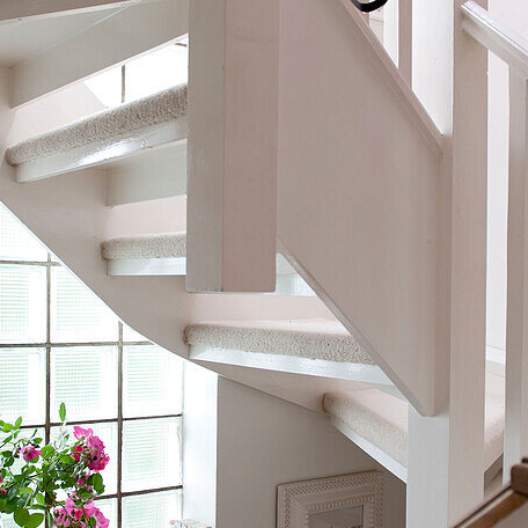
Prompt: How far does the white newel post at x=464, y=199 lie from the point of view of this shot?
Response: 2.06 metres

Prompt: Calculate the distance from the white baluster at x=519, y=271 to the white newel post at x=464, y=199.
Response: 0.19 metres

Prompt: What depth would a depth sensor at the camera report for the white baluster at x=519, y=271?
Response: 1.94 metres

